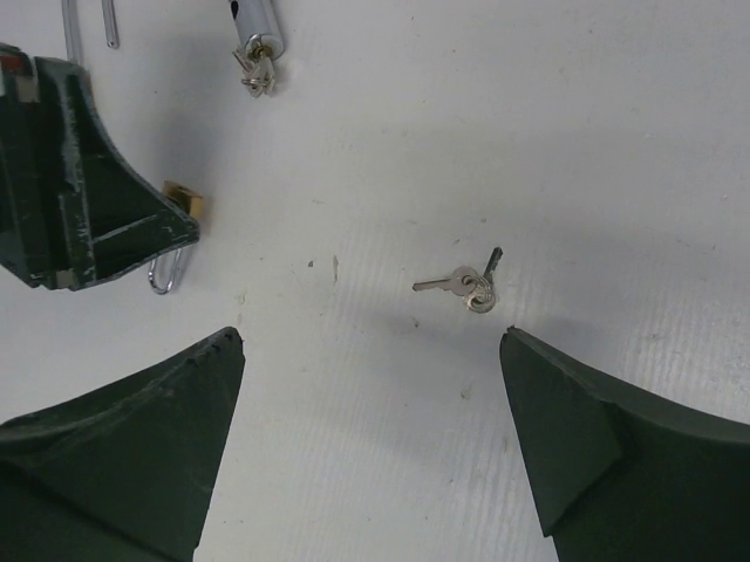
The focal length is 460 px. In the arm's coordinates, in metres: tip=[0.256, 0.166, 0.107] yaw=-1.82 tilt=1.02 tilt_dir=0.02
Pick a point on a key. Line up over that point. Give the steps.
Key: at (462, 281)
Going straight down, the gripper lands at: (444, 332)
Error right in the picture ≈ 0.010 m
Error up in the picture ≈ 0.025 m
Picture right, in the arm's axes = (cos(yaw), sin(yaw)) = (cos(-1.82), sin(-1.82)) = (-0.247, -0.969)
Picture up, in the arm's axes = (-sin(yaw), cos(yaw)) = (0.969, -0.247)
Move = error right × picture right + error up × picture up = 0.010 × (-0.247, -0.969) + 0.025 × (0.969, -0.247) = (0.022, -0.016) m
New position = tip + move = (0.256, 0.166) + (0.022, -0.016) = (0.278, 0.150) m
Length of the move = √(0.022² + (-0.016)²) = 0.027 m
Lined up already (within 0.02 m)? 0.027 ≥ 0.02, so no
